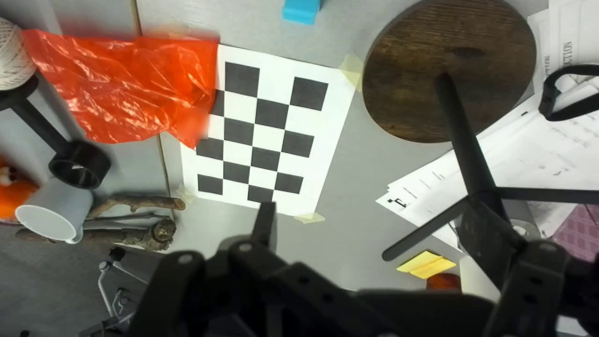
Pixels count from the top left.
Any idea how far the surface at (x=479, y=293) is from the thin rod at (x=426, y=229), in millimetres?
365 millimetres
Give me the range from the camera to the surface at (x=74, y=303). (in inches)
117.6 inches
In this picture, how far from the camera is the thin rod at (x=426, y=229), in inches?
9.7 inches
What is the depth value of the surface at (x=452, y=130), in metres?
0.293 metres
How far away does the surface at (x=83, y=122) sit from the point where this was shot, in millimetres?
457 millimetres
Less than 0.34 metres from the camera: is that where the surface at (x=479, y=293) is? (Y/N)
N
